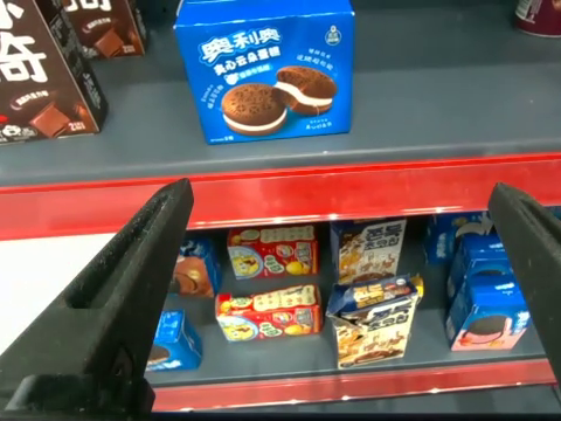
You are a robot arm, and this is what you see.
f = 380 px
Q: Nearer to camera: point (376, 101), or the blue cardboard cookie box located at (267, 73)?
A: the blue cardboard cookie box located at (267, 73)
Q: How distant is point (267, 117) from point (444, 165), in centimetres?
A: 13.4 centimetres
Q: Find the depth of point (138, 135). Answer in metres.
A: 0.317 metres
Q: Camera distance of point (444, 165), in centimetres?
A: 26.7 centimetres
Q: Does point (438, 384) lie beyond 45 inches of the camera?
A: no
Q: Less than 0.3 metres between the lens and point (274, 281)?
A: no
